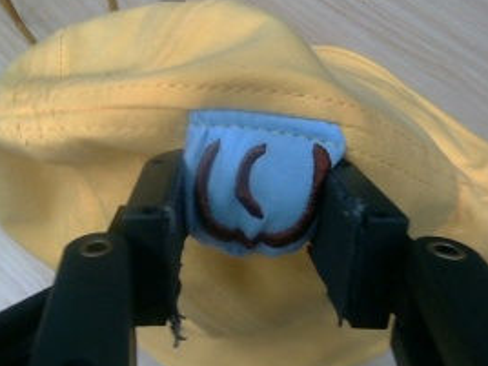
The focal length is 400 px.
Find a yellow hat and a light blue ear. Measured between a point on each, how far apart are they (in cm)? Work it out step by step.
Yellow hat: at (204, 86), depth ≈ 9.8 cm
Light blue ear: at (259, 183), depth ≈ 9.1 cm
Gap in the image plane ≈ 2.7 cm
Depth gap = 9.8 - 9.1 = 0.7 cm
Straight-line distance = √(gap in the image plane² + depth gap²) = √(2.7² + 0.7²) = 2.8 cm
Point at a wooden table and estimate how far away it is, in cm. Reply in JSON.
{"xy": [477, 66], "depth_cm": 31.7}
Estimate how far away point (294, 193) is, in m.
0.092
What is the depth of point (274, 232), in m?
0.093
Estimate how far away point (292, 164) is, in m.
0.092
